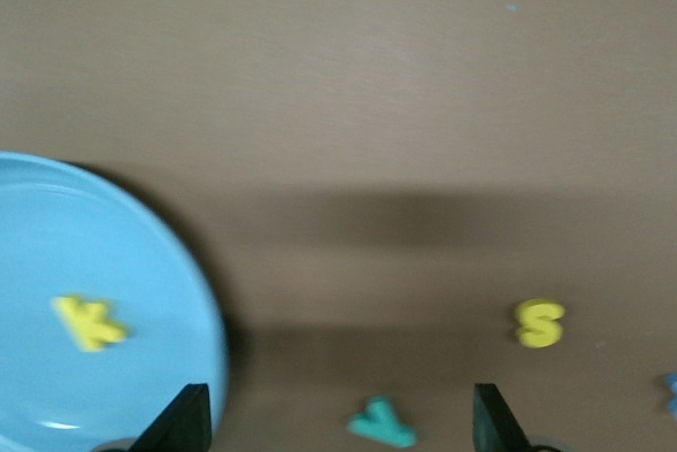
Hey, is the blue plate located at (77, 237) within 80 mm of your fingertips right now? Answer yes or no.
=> no
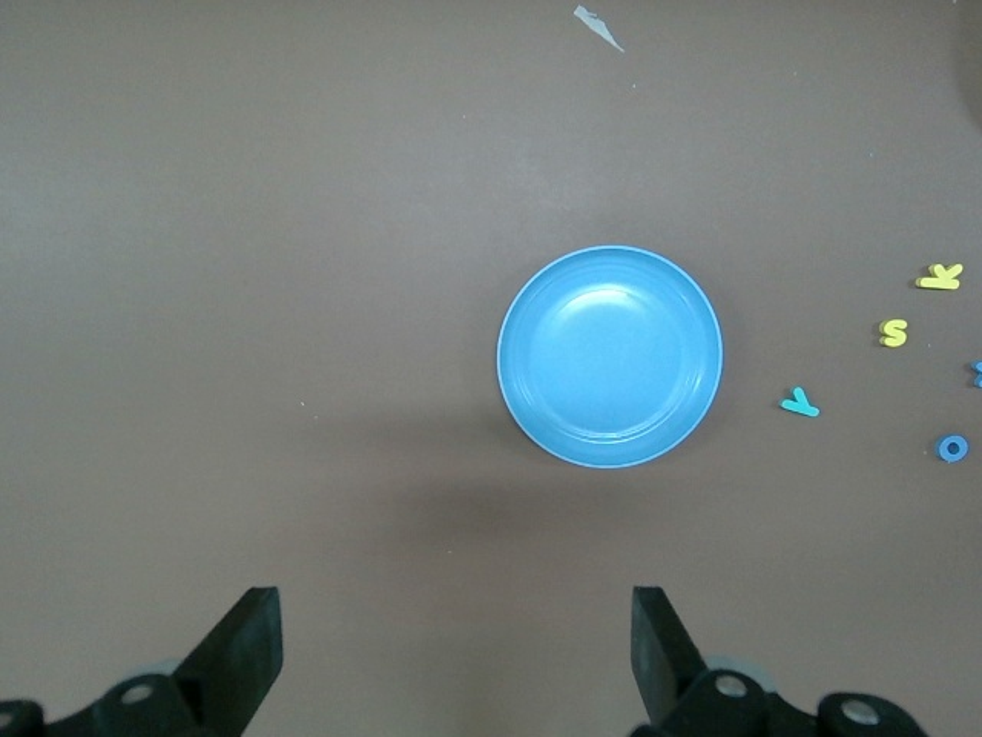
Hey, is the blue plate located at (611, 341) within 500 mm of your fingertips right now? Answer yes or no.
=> yes
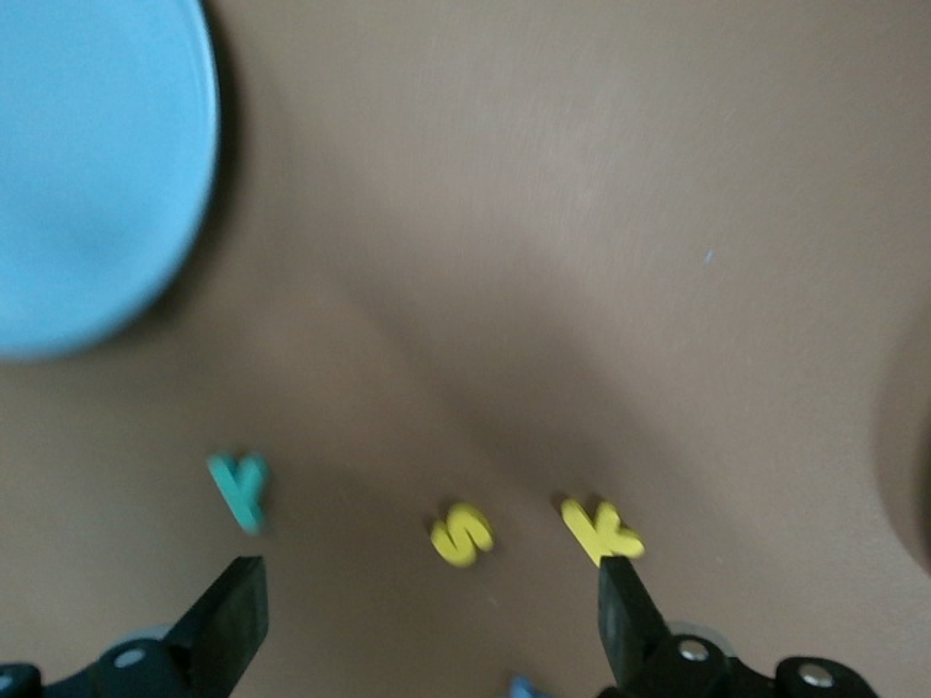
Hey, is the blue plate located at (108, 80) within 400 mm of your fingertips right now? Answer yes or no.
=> yes
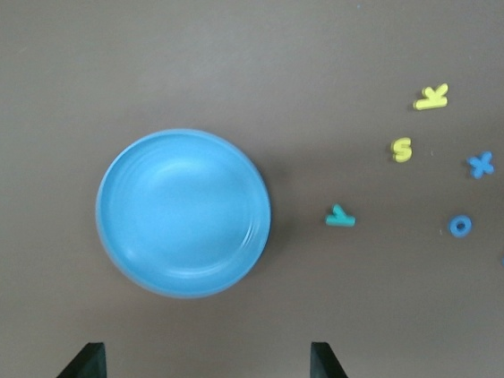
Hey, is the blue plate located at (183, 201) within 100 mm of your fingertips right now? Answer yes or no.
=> no
